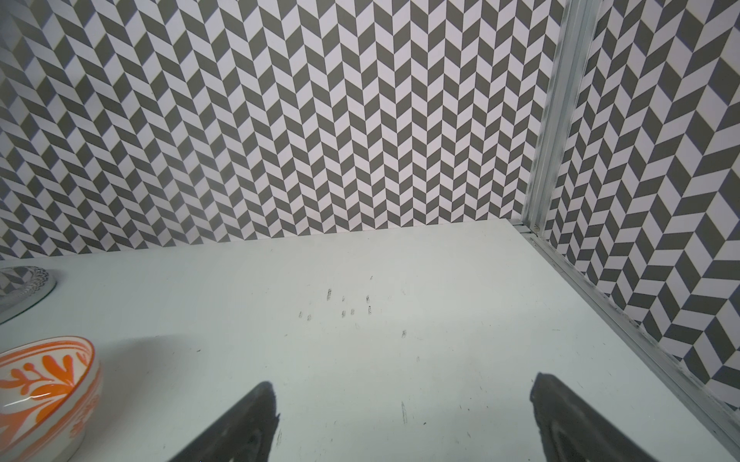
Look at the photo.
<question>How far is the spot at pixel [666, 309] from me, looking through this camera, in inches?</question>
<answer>11.3 in</answer>
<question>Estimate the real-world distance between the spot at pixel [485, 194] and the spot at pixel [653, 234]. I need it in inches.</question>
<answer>9.6 in</answer>
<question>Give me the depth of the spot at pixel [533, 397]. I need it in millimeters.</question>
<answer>89 mm</answer>
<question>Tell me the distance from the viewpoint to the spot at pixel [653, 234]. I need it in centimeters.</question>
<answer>29.4 cm</answer>
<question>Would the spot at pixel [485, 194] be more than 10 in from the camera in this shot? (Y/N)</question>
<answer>Y</answer>
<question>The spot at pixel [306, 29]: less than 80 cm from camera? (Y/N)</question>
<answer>Y</answer>
